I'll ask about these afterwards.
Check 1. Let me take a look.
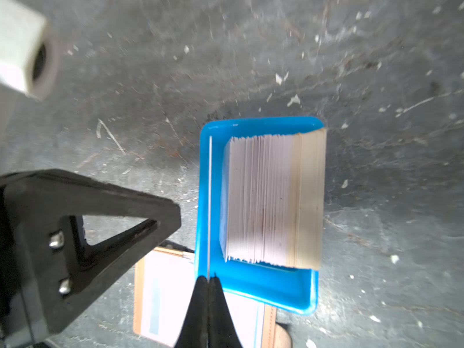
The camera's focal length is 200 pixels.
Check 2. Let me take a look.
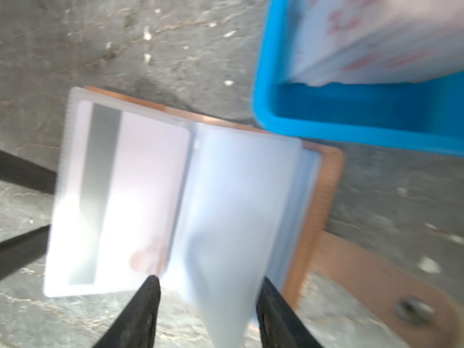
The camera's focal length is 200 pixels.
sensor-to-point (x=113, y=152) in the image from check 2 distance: 3.5 in.
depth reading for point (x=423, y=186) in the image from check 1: 6.4 in.
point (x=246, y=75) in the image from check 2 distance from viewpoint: 4.5 in.
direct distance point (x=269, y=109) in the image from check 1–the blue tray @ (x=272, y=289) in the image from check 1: 5.8 in.
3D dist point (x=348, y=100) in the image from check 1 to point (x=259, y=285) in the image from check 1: 6.4 in.
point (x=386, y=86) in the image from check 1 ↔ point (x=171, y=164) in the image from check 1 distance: 8.2 in.
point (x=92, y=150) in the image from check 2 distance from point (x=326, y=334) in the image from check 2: 6.1 in.
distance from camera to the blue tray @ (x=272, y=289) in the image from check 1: 6.2 in.
